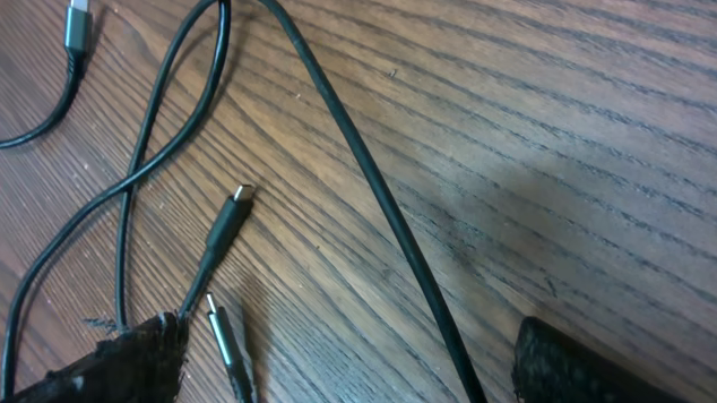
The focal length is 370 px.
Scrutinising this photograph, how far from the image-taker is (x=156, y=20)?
0.612 feet

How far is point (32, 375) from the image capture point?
0.208 m

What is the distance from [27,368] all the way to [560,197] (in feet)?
0.947

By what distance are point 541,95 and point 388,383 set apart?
0.109m

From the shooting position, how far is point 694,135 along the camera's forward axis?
0.100m

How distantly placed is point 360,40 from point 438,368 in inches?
4.81

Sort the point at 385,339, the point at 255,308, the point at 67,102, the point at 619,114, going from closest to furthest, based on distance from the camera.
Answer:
1. the point at 619,114
2. the point at 385,339
3. the point at 255,308
4. the point at 67,102

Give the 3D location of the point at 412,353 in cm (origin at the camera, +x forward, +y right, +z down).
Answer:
(12.6, 1.8, 5.2)

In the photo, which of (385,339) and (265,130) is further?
(265,130)

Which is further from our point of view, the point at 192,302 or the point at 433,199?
the point at 192,302

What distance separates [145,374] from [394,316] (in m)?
0.079

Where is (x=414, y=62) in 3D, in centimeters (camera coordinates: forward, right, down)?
(13.2, 2.0, -5.0)

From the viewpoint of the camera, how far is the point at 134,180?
0.592 ft

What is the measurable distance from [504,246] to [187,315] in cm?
13.8

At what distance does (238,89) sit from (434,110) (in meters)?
0.089

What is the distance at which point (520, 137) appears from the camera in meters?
0.117

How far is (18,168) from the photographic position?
0.227m

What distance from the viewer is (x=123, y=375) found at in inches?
2.61

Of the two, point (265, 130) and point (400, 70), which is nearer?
point (400, 70)

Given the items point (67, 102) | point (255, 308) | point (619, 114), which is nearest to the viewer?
point (619, 114)

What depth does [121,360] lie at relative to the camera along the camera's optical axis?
6.8 centimetres

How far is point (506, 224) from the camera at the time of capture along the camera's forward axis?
117 mm

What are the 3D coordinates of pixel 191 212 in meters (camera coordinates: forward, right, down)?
(0.169, -0.077, 0.005)
